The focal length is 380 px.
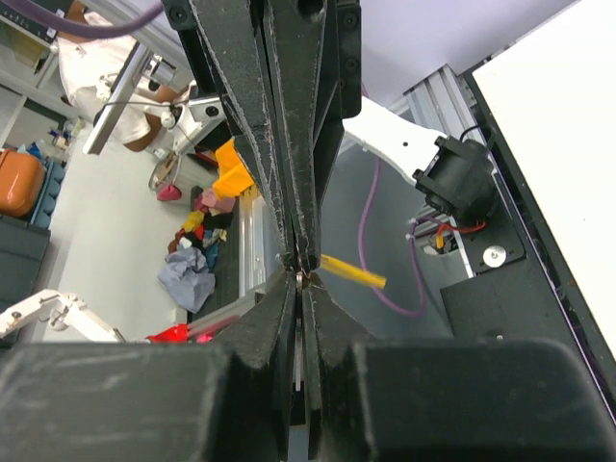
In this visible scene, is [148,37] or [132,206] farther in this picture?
[132,206]

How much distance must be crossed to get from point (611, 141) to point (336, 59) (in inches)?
19.02

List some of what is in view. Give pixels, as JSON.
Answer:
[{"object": "keyring", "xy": [352, 271]}]

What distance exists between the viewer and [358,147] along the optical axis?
77.7 cm

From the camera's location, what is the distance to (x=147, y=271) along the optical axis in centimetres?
241.2

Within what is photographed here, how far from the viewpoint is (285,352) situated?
0.085 metres

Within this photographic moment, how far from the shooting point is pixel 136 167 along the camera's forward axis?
2752mm

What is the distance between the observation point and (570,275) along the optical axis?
447 millimetres

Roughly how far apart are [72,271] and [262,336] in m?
2.382

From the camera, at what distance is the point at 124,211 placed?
2505mm

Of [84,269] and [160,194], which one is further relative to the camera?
[160,194]

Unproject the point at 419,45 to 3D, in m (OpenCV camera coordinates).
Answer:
(0.196, -0.318, 0.650)

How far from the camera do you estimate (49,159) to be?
7.839ft

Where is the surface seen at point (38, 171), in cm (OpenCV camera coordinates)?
(-154.0, -33.3, 215.4)

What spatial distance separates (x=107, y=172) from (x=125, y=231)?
457 millimetres

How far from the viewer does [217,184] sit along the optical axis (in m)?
0.986

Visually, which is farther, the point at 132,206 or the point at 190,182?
the point at 190,182

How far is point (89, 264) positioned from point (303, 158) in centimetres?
240.5
